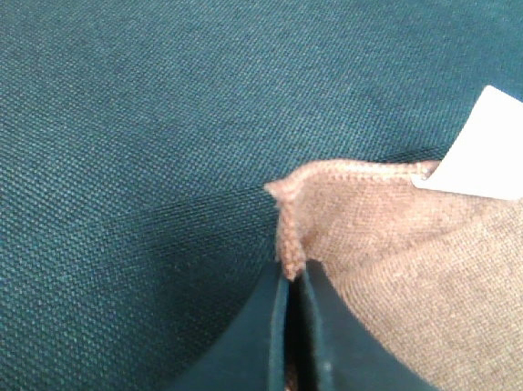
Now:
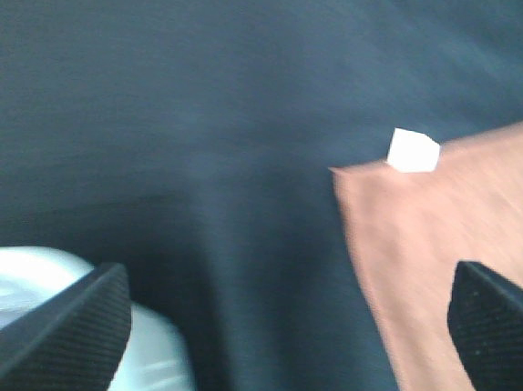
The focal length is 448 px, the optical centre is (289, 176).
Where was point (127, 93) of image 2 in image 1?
out of view
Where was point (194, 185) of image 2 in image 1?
out of view
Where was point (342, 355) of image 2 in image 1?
out of view
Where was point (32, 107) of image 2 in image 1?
out of view
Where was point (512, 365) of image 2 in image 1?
on the gripper
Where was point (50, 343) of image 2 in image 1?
on the gripper
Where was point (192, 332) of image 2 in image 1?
out of view
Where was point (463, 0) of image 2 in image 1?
out of view
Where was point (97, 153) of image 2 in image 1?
out of view
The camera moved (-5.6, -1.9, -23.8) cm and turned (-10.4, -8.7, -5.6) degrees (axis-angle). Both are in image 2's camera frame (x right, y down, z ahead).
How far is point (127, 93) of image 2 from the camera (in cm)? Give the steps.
Same point in image 1: out of view, so can't triangulate
Depth ~ 43.6 cm
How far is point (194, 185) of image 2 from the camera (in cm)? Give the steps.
Same point in image 1: out of view, so can't triangulate
Depth ~ 40.6 cm
